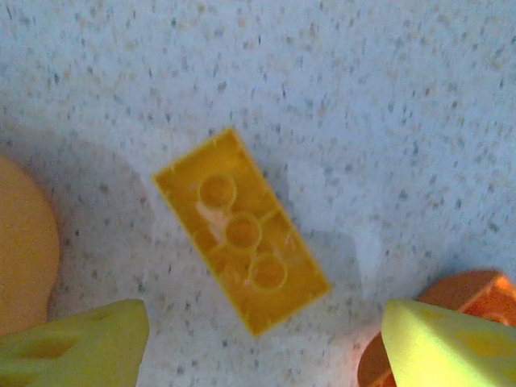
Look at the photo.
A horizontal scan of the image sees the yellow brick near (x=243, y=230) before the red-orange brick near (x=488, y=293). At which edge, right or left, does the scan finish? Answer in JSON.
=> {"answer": "right"}
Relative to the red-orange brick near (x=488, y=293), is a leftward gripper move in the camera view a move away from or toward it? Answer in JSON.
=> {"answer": "away from"}
